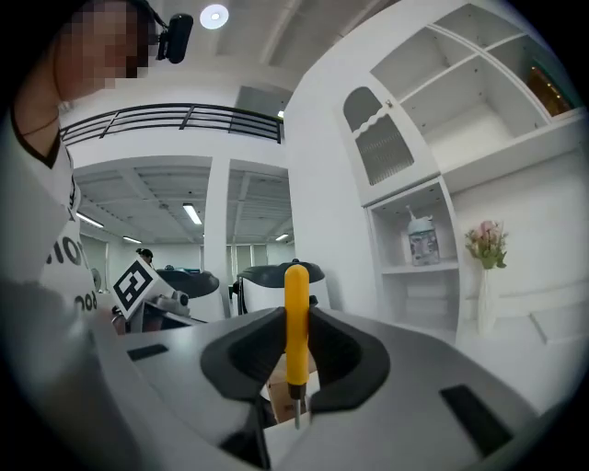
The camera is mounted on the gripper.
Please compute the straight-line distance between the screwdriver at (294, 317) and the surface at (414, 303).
725 millimeters
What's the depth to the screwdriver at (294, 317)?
103 millimeters
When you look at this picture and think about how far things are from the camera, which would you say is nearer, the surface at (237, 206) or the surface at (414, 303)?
the surface at (414, 303)
